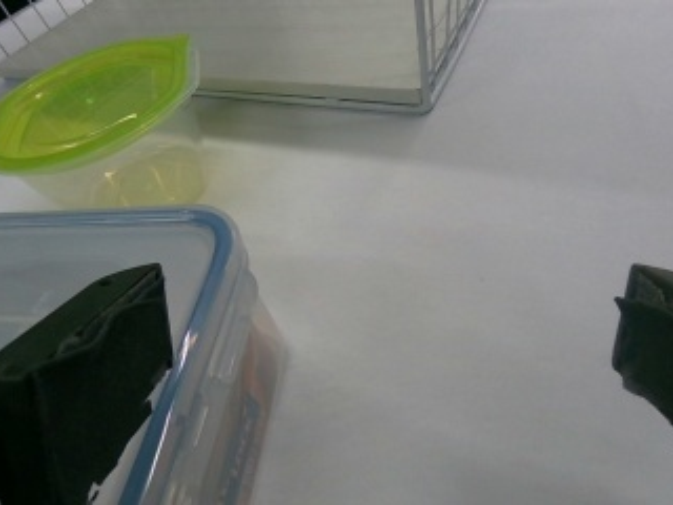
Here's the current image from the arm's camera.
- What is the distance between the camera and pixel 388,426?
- 0.155 metres
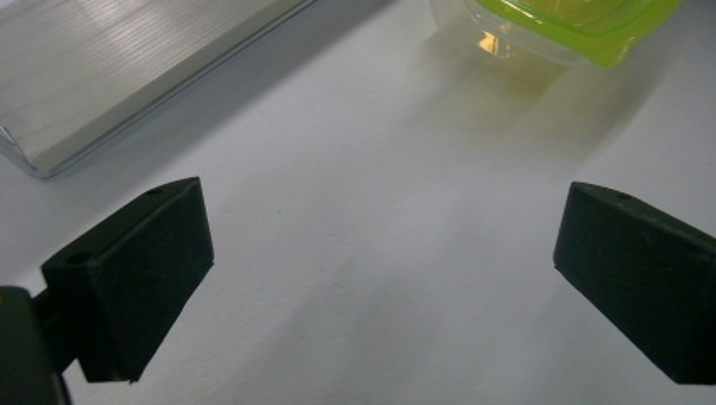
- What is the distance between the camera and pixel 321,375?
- 0.126 metres
